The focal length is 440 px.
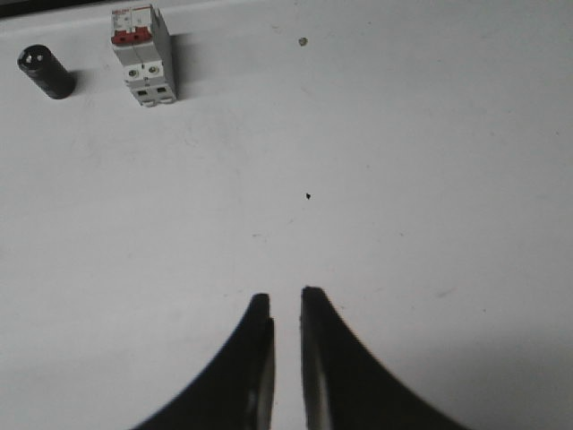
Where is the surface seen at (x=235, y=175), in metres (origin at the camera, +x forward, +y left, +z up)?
(0.402, 0.044, 0.027)

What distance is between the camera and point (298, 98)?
1.401 ft

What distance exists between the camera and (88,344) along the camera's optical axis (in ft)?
1.173

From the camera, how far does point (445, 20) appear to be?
0.450 metres

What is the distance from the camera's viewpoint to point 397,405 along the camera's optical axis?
0.214ft

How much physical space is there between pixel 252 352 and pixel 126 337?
1.020ft

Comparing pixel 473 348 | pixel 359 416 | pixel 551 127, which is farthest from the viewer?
pixel 551 127

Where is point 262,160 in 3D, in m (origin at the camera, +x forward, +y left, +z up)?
(0.406, 0.019, 0.040)

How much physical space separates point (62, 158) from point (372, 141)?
11.43 inches

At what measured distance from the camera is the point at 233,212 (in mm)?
390

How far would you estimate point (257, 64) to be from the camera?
443mm

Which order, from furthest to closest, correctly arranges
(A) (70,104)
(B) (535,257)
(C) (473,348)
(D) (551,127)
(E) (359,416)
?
(A) (70,104), (D) (551,127), (B) (535,257), (C) (473,348), (E) (359,416)

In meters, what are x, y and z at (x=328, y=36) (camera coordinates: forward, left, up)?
(0.450, -0.045, 0.171)

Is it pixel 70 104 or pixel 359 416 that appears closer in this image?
pixel 359 416

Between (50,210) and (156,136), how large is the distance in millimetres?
114

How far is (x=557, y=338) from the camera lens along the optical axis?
0.342 meters

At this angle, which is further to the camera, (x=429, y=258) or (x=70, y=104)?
(x=70, y=104)

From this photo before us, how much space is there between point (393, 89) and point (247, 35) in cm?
15.9

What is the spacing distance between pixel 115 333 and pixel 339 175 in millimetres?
231

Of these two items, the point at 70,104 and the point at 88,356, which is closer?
the point at 88,356

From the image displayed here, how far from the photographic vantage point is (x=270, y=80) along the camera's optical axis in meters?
0.435

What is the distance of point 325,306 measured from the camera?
102mm
